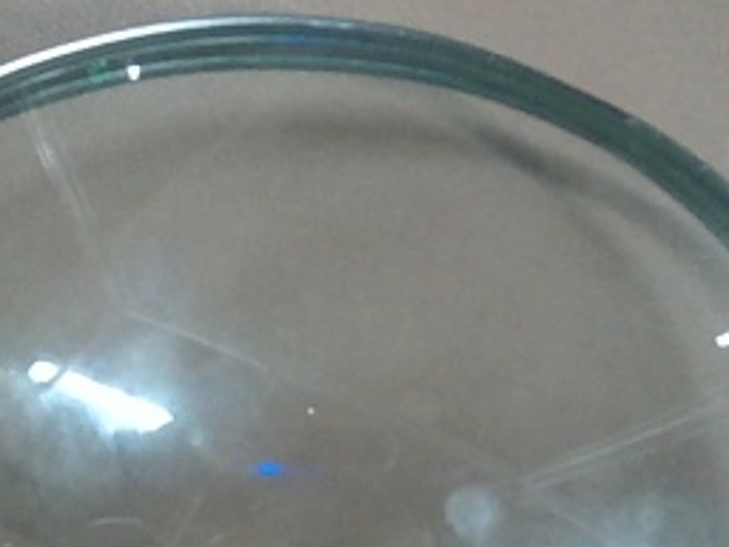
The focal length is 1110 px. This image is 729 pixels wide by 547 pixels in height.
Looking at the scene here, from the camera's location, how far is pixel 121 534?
0.654ft

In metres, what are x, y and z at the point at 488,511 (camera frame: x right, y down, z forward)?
(0.023, 0.044, 0.201)

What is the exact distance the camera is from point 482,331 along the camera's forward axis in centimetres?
20.4

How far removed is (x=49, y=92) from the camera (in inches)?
7.25

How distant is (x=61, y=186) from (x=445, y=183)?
0.069 meters

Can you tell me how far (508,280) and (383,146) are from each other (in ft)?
0.110

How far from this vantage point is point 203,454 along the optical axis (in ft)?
0.659

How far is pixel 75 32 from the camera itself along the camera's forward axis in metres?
0.229

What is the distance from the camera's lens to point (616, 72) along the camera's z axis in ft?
0.766

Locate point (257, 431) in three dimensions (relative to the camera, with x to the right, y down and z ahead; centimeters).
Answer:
(-2.0, 2.9, 20.1)

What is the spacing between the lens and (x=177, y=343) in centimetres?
20.1

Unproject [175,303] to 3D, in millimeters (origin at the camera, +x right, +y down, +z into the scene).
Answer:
(-35, 6, 201)

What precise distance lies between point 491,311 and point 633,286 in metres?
0.026

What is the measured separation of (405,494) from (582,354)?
0.135 ft

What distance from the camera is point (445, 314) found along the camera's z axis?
0.670 ft

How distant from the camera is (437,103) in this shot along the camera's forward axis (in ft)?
0.658
